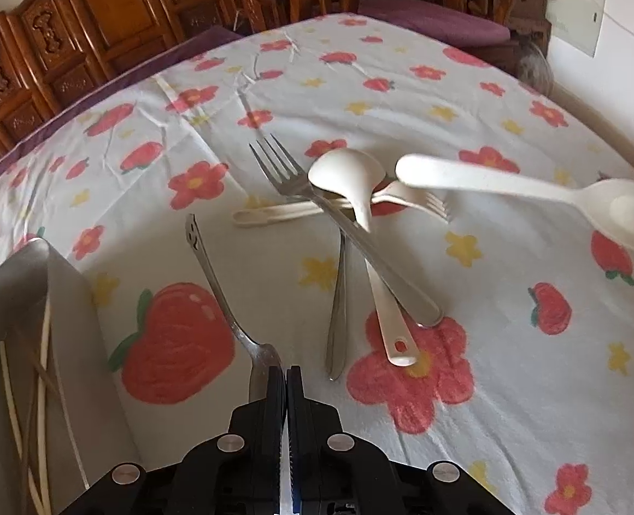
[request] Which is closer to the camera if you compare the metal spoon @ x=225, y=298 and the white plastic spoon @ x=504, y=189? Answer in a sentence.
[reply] It's the white plastic spoon.
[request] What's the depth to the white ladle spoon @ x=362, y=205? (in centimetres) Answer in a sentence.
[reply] I'd estimate 20.8 centimeters.
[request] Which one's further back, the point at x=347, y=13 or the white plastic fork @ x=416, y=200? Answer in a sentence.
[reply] The farther one is the point at x=347, y=13.
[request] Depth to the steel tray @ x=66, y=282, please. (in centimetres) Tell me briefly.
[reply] Maybe 17.3 centimeters.
